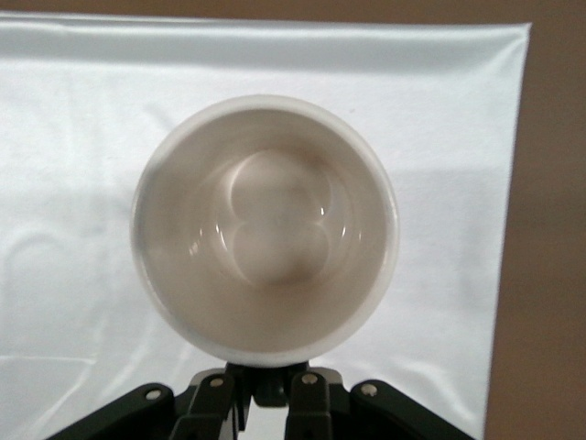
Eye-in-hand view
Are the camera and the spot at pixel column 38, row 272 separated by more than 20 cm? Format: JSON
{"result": true}
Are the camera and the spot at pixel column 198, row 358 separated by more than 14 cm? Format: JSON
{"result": true}
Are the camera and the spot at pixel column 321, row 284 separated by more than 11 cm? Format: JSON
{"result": true}
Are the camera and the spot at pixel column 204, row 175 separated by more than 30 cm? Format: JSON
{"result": false}
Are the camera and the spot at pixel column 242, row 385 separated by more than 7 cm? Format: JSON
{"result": true}
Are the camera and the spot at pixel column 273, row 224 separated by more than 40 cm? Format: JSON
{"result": false}
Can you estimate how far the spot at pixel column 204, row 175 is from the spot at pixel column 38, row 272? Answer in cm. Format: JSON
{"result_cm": 24.5}
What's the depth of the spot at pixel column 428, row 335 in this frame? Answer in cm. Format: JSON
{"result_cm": 31.4}
